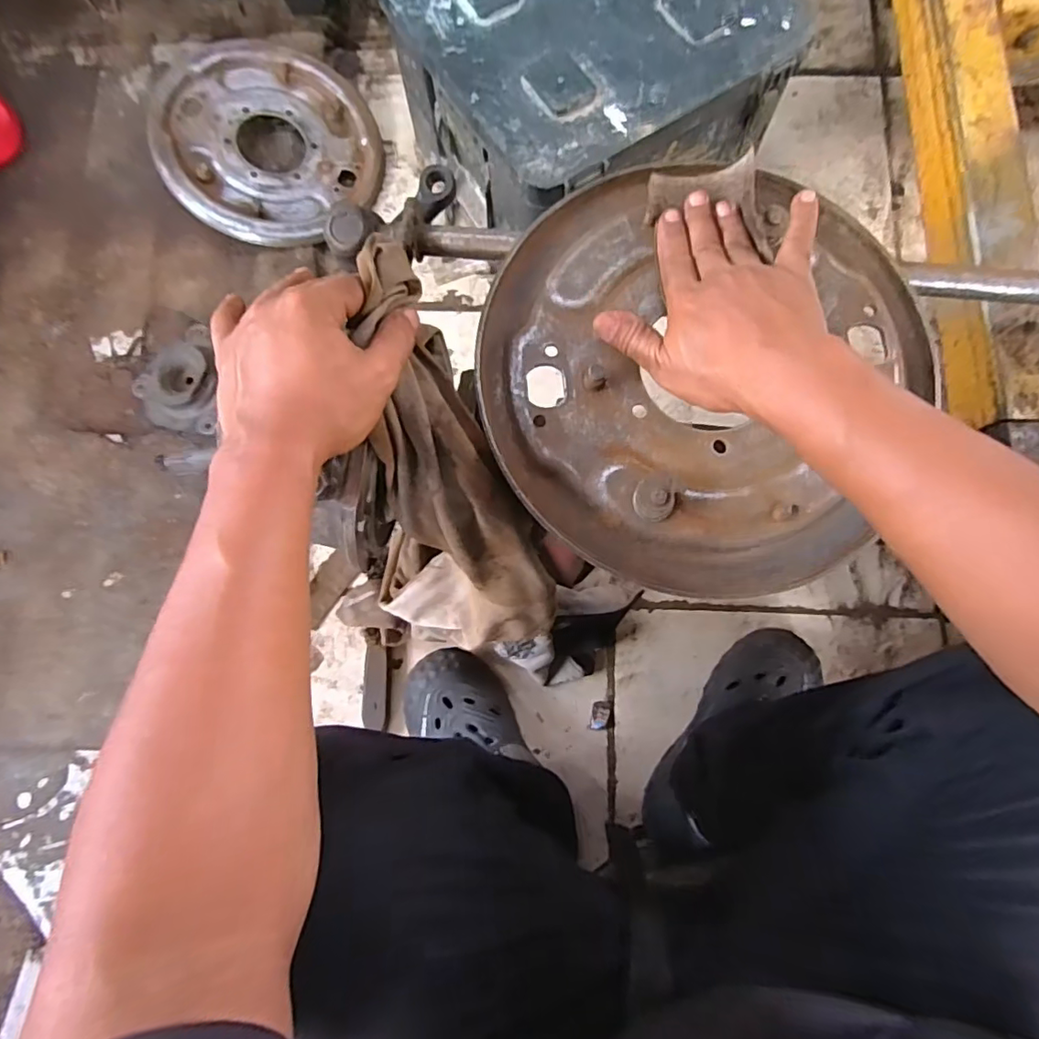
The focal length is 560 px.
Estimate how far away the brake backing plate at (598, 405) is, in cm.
38.0
